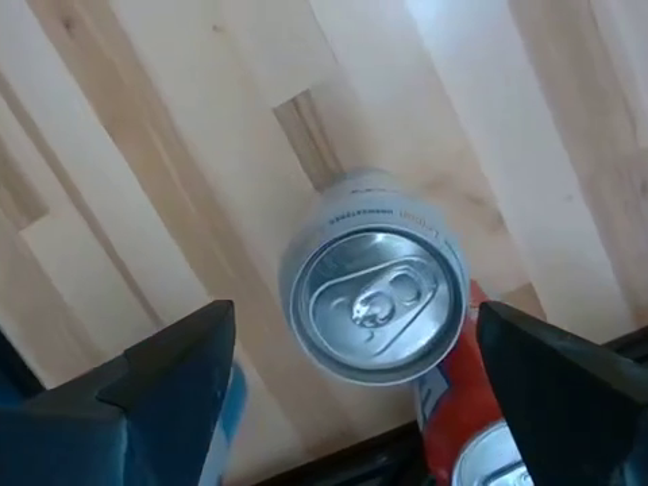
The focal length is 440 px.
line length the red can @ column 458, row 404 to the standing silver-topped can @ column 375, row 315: 56 mm
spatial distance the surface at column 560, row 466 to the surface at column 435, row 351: 58 mm
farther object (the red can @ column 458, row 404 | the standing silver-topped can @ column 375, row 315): the red can
